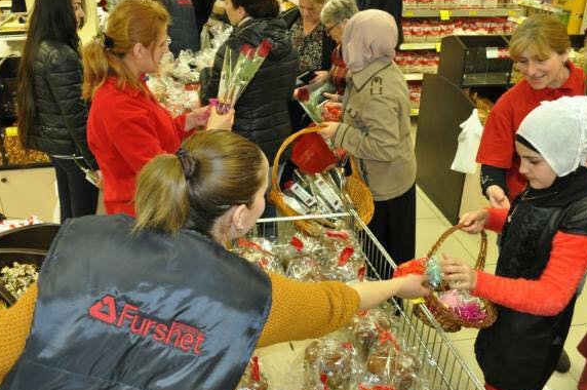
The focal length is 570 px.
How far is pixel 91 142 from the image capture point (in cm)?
248

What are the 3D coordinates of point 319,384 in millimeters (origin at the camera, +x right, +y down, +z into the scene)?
(77, 563, 1702)

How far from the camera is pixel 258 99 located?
3065 mm

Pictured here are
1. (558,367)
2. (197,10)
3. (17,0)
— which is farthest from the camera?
(17,0)

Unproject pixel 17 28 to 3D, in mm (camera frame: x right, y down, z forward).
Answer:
(-2770, -1677, 5561)

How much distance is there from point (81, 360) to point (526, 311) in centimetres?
127

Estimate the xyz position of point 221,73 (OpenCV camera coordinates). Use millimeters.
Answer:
(-376, -631, 2917)

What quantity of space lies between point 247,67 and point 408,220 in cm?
120

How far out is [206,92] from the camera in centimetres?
319

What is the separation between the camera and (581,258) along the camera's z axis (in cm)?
176

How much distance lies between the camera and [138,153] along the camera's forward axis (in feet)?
7.80

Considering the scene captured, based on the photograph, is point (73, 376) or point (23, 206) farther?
point (23, 206)

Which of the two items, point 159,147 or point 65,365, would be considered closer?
point 65,365

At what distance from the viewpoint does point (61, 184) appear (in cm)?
365

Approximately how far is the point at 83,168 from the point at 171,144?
97 cm

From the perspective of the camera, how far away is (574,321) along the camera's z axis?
354cm

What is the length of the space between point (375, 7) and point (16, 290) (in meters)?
4.45

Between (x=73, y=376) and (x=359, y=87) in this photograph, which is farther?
(x=359, y=87)

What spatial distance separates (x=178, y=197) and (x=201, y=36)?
184 inches

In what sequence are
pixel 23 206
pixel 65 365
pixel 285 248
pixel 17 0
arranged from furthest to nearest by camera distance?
pixel 17 0 → pixel 23 206 → pixel 285 248 → pixel 65 365

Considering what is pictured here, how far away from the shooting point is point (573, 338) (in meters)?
3.40

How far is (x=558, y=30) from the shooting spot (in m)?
2.48
